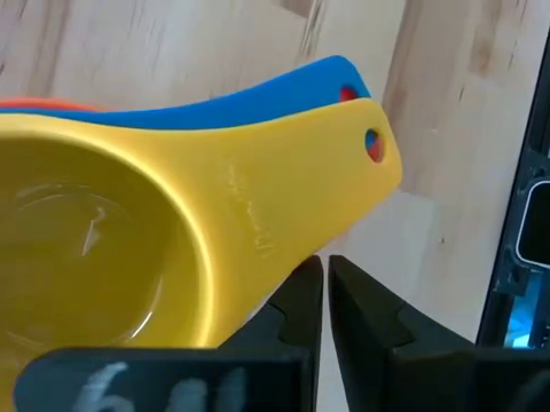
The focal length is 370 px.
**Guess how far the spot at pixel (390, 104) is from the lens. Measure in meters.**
Approximately 0.170 m.

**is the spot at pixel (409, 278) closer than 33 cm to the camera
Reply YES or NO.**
YES.

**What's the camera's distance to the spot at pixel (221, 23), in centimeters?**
Maybe 14.4 cm.

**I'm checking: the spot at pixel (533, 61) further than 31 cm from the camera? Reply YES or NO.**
NO.

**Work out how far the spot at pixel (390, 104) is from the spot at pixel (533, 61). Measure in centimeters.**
Looks like 10.1 cm.

